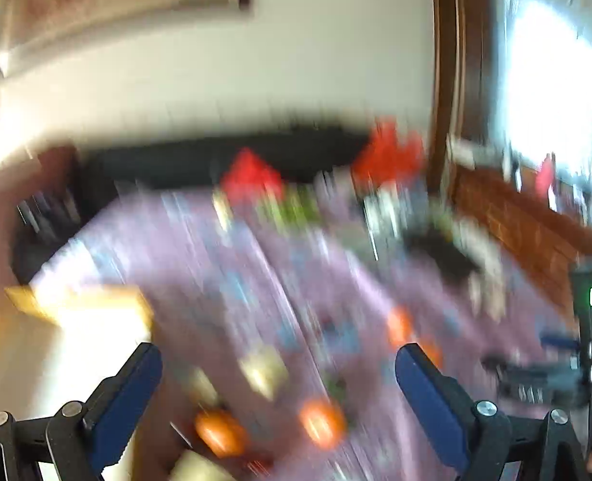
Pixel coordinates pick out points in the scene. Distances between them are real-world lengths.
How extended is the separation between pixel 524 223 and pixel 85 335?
1286 mm

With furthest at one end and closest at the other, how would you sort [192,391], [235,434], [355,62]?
1. [355,62]
2. [192,391]
3. [235,434]

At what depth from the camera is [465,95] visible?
1210 mm

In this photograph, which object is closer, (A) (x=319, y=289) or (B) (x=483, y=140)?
(A) (x=319, y=289)

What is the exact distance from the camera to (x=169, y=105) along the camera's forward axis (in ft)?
4.857

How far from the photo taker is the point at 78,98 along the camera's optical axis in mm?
1313

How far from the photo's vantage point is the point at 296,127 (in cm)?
156.1

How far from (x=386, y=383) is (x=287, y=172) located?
1.341 metres

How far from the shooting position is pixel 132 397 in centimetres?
7.3

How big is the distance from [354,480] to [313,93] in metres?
1.770

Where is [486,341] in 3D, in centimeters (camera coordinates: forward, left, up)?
(32.0, -25.9, -12.9)

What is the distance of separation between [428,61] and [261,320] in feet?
6.590

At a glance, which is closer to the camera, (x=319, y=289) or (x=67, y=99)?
(x=319, y=289)

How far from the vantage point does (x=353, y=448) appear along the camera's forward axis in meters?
0.209

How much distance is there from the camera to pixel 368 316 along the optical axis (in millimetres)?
374

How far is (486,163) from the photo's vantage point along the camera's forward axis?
1123mm

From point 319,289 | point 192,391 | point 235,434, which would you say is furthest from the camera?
point 319,289

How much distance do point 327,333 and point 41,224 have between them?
136.1 cm

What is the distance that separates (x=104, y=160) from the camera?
1.333m

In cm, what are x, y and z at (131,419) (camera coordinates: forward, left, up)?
(6.9, 5.1, -5.5)

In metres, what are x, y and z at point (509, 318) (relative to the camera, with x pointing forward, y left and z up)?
(0.356, -0.330, -0.112)

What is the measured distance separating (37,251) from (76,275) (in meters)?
0.893

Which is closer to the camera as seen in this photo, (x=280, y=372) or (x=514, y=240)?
(x=280, y=372)
